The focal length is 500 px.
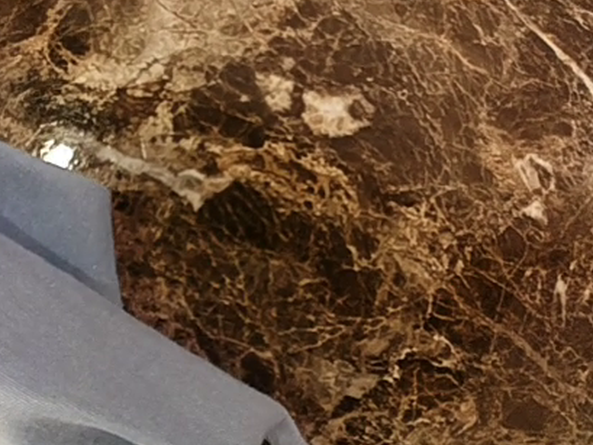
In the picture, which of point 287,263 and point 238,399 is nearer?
point 238,399

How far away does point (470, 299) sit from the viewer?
115 mm

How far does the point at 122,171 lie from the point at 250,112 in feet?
0.112

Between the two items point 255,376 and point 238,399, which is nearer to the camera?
point 238,399

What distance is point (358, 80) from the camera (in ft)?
0.387

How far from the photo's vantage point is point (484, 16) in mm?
121

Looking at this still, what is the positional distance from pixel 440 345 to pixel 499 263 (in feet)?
0.081

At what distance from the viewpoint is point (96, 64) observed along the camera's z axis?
4.55 inches

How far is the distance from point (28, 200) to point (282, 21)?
7.5cm

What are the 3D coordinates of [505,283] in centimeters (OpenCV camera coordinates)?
(5.2, 1.5, 11.6)

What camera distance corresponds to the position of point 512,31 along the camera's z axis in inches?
4.76

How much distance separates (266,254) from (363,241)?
0.075ft

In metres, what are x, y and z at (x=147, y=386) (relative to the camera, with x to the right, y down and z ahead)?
(-0.024, 0.027, 0.077)

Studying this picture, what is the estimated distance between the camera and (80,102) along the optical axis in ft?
0.376

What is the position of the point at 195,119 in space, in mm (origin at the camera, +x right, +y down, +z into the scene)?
(-24, -25, 116)

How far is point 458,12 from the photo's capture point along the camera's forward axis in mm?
121

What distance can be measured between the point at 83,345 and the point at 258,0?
0.092 m

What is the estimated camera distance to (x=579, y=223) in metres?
0.118

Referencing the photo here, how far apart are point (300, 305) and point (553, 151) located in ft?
0.251

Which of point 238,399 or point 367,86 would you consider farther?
point 367,86

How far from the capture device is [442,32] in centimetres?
12.0
